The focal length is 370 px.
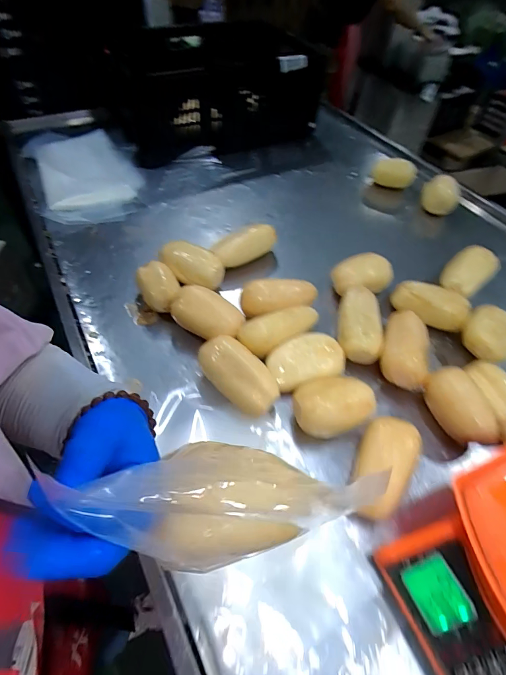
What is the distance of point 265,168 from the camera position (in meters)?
1.068

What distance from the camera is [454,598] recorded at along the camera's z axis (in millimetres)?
407

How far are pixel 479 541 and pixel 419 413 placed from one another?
0.797 feet

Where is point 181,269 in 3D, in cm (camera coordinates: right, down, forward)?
(-14.5, -13.8, 74.7)

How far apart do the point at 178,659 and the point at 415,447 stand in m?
0.378

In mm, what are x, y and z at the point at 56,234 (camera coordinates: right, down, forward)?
(-455, -240, 849)

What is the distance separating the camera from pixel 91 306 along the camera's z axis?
2.347 ft

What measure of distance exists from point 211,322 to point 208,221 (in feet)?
1.275

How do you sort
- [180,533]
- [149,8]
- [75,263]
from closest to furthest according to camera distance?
[180,533] → [75,263] → [149,8]

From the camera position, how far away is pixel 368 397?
549 mm

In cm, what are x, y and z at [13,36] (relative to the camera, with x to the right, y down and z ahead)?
(-71.0, -89.2, 108.6)

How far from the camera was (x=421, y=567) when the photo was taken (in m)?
0.429

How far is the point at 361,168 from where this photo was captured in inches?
43.25

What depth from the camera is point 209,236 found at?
2.935 feet

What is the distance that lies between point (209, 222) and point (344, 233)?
1.131 ft

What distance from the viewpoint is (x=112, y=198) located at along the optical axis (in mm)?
952

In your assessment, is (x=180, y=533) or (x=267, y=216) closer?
(x=180, y=533)

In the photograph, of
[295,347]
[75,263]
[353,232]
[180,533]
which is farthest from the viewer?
[353,232]

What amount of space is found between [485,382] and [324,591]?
415 millimetres

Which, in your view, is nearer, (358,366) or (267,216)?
(358,366)

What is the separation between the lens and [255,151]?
3.672 ft

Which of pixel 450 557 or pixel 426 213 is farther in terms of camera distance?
pixel 426 213

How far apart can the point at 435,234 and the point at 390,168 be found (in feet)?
0.745
